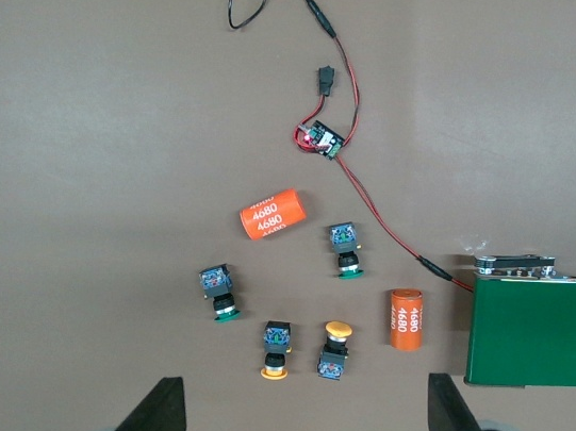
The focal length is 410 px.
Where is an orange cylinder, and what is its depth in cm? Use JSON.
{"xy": [281, 210], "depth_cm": 55.4}
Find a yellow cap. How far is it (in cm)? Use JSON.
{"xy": [338, 329], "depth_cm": 59.7}
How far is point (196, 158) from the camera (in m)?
0.585
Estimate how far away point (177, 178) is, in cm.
58.8
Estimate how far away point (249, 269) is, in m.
0.611
